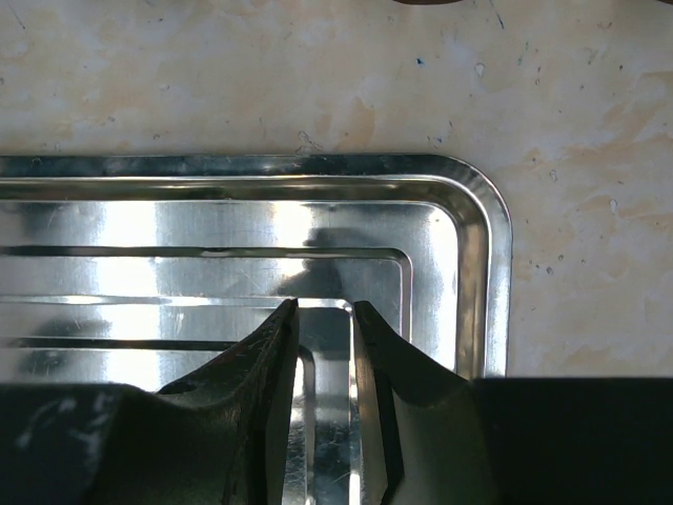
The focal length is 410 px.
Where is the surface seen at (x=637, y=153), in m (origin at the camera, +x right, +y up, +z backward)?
(0.132, 0.045, -0.178)

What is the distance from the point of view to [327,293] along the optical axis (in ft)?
0.617

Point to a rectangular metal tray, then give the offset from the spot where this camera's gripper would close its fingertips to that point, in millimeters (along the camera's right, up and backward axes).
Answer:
(463, 210), offset (58, 40, -28)

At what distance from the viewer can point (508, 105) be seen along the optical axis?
17.8 centimetres

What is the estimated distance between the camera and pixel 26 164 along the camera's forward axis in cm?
17.8

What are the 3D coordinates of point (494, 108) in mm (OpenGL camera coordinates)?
(69, 64, -179)

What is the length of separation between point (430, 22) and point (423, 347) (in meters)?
0.143

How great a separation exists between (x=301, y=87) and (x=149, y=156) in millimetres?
72

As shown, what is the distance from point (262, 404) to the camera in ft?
0.246

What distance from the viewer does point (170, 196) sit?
185 millimetres

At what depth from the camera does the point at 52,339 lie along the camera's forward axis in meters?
0.194

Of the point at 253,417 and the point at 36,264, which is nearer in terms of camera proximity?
the point at 253,417

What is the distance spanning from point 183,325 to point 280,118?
0.105 meters

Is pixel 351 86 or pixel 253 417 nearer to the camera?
pixel 253 417

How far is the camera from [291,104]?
0.182 metres

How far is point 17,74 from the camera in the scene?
18.4 centimetres

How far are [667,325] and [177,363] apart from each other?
226 millimetres

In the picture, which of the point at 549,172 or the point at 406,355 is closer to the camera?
the point at 406,355
